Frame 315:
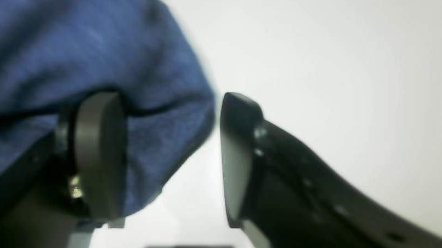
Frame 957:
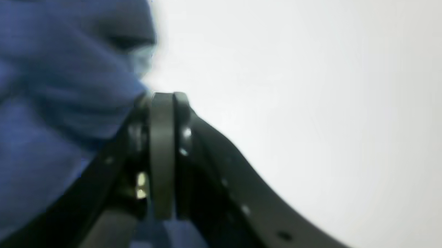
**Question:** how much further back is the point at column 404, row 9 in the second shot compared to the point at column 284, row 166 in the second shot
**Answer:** Depth difference is 7.0cm.

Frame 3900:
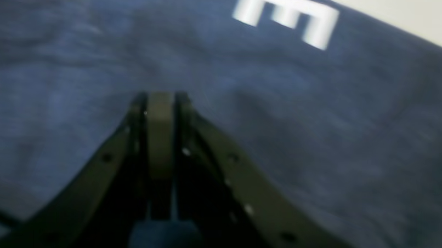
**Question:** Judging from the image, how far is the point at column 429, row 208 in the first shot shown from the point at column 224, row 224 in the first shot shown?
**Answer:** Just about 7.3cm.

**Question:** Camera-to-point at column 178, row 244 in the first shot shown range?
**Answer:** The point at column 178, row 244 in the first shot shown sits about 10.7cm away.

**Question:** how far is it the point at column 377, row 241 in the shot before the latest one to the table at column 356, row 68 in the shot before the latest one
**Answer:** Roughly 12.6cm.

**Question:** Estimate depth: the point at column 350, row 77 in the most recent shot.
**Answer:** Its depth is about 13.7cm.

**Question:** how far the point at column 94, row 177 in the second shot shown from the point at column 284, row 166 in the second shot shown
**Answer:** Approximately 15.5cm.

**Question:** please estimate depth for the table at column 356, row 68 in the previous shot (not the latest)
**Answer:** Approximately 24.6cm.

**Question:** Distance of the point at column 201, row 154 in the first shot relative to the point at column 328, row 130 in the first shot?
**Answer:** 4.9cm or so.

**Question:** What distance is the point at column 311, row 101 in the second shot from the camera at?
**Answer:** Depth: 22.7cm.

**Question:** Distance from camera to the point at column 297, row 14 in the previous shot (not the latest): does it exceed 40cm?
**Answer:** no

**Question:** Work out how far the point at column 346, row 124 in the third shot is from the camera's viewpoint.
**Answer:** Approximately 13.8cm.

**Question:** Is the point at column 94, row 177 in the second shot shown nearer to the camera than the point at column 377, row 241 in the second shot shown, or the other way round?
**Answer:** I'd say the point at column 94, row 177 in the second shot shown.

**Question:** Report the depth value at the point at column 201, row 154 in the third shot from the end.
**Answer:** That's 10.9cm.

